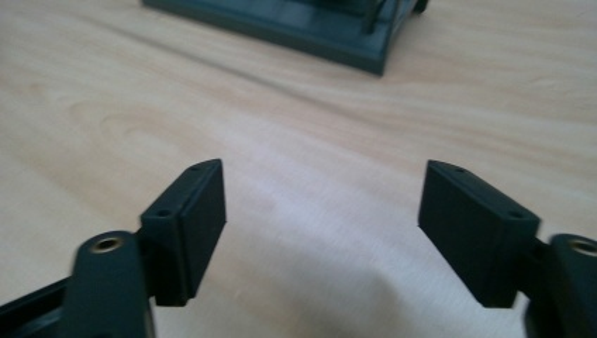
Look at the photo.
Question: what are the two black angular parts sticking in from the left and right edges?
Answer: They're the gripper's fingers.

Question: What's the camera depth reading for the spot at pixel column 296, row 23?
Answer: Roughly 213 mm.

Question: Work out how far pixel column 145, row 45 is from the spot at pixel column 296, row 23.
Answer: Best guess: 118 mm.

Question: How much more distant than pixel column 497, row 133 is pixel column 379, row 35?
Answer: Close to 29 mm.

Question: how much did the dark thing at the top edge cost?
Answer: I can't tell its price from the photo.

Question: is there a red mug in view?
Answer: No, there's no red mug in view.

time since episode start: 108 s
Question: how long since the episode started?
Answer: 108 s

